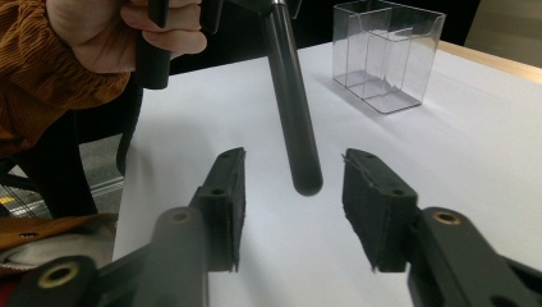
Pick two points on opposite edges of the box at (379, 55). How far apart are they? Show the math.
Actual span: about 13.1 cm
Opposite edges: (332, 46), (431, 67)
Apparent span = sqrt((431 - 332)^2 + (67 - 46)^2) = 101 px
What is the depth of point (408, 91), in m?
0.32
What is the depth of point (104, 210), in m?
1.14
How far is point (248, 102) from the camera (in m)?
0.39
